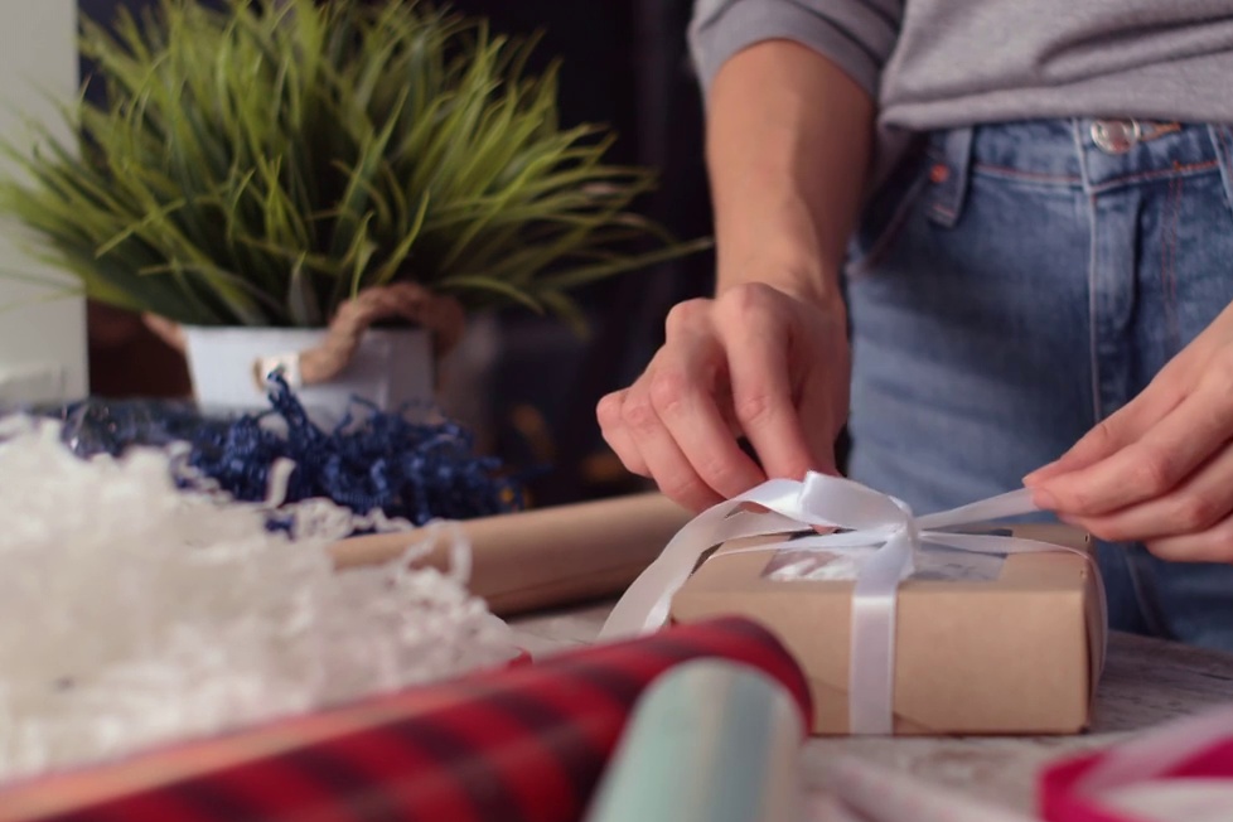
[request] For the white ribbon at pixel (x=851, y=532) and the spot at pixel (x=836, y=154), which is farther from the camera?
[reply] the spot at pixel (x=836, y=154)
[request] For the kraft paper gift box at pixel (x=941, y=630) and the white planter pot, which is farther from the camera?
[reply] the white planter pot
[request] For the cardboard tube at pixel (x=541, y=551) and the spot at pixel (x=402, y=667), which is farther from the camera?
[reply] the cardboard tube at pixel (x=541, y=551)
